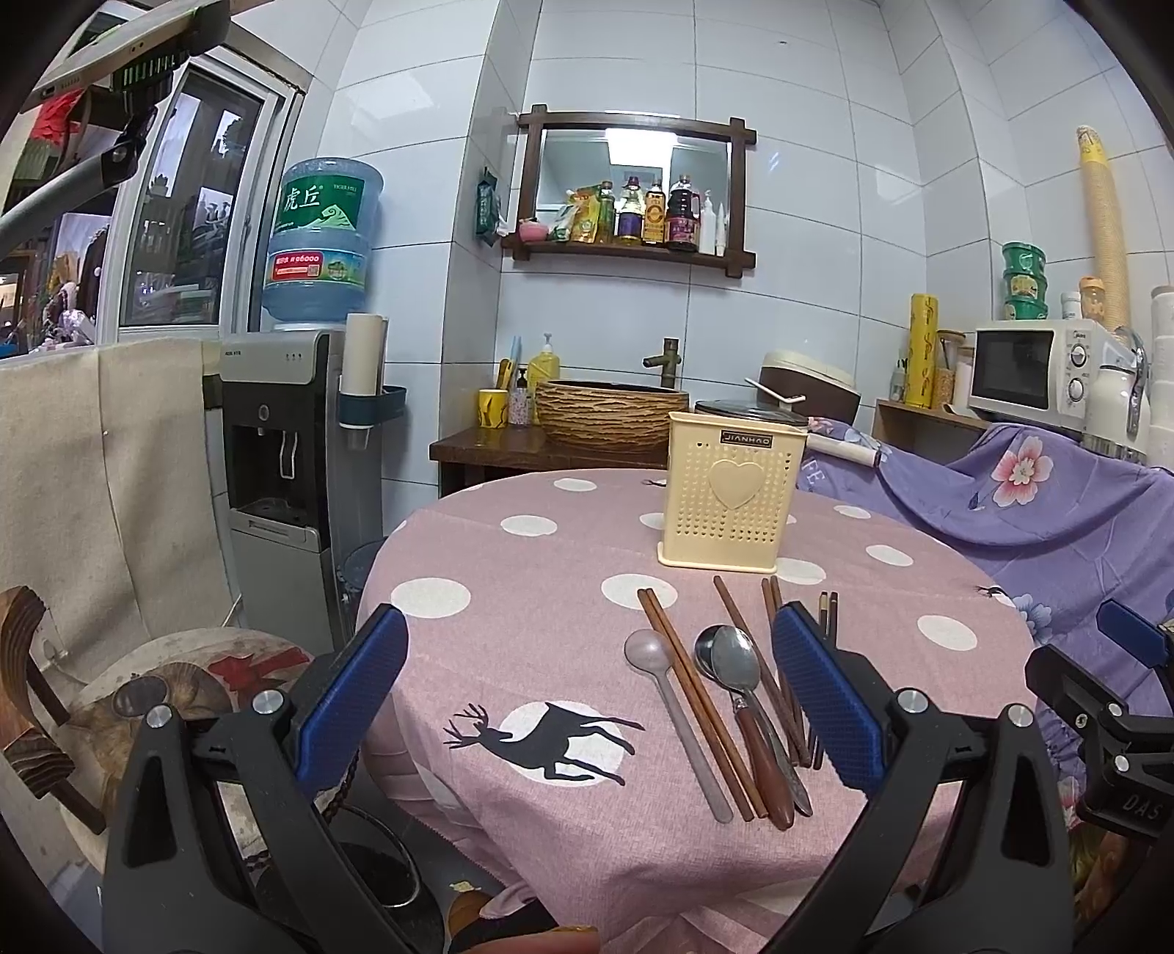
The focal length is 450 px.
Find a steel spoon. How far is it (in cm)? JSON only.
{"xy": [646, 650], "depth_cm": 29.5}
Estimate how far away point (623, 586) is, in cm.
41.7
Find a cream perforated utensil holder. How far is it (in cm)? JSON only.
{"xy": [731, 468], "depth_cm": 43.0}
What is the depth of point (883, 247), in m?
1.163
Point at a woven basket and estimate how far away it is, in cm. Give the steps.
Location: (577, 412)
Edges: (608, 447), (613, 384)
Size in the image = sqrt((613 - 608)^2 + (447 - 384)^2) = 63 px
True size: about 14.1 cm
Distance = focal length * true size / size in the image = 450 * 14.1 / 63 = 100.7 cm
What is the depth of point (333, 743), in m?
0.064
